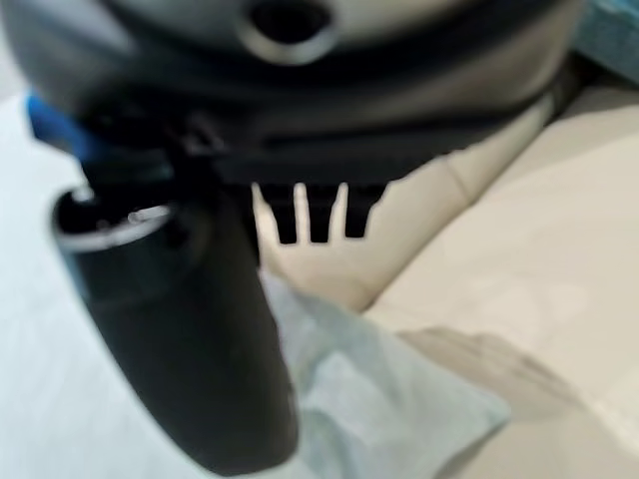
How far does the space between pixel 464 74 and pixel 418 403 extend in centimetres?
19.4

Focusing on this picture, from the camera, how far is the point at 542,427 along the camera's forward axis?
15.6cm

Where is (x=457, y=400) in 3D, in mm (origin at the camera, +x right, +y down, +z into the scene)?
(83, 89, 179)

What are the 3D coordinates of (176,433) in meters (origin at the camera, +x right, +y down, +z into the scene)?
(-0.039, 0.051, 0.084)

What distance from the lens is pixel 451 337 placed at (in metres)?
0.235

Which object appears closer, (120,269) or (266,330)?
(120,269)

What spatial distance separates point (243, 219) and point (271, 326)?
1.29 inches

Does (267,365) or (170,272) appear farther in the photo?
(267,365)

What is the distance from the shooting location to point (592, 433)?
0.459ft

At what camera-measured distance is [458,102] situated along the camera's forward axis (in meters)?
0.049

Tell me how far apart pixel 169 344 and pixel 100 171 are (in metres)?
0.038

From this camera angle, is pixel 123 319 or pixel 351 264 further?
pixel 351 264

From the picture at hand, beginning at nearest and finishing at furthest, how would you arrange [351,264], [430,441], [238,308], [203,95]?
[203,95], [238,308], [430,441], [351,264]

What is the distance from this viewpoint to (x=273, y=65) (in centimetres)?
4.2

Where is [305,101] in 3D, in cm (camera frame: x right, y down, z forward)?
(-0.2, -2.3, 4.6)

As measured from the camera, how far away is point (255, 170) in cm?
5.7

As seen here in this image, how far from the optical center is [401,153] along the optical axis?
0.183 ft

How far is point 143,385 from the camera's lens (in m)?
0.073

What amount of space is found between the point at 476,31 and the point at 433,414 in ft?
0.651

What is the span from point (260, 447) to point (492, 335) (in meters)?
0.186

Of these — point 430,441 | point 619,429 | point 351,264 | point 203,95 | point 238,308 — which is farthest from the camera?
point 351,264

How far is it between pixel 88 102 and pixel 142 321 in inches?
1.63

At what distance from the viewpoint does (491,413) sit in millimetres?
169
